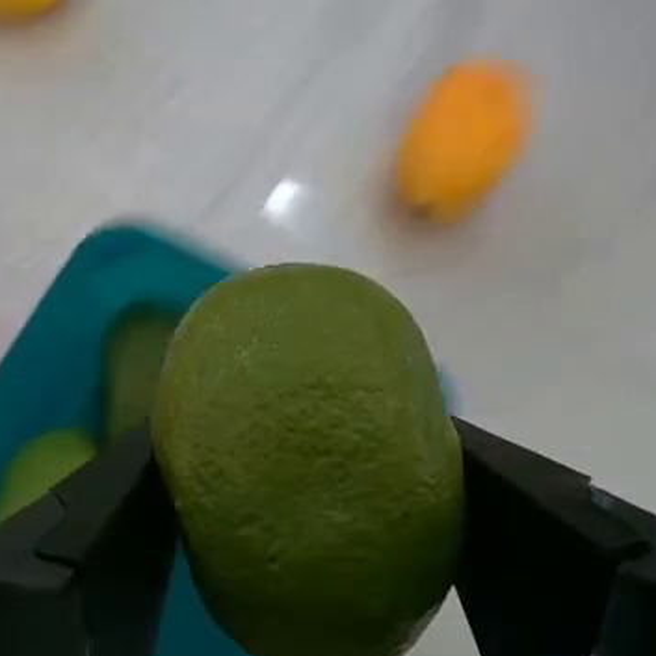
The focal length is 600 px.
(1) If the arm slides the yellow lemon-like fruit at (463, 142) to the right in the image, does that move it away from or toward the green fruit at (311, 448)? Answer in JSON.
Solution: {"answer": "away from"}
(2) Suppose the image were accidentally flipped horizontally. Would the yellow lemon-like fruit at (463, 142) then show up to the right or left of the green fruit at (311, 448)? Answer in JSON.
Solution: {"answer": "left"}
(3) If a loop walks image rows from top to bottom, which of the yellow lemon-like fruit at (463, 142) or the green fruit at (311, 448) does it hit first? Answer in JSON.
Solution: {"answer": "the yellow lemon-like fruit"}
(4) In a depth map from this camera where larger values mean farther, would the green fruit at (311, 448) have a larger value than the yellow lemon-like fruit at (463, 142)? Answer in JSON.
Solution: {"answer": "no"}
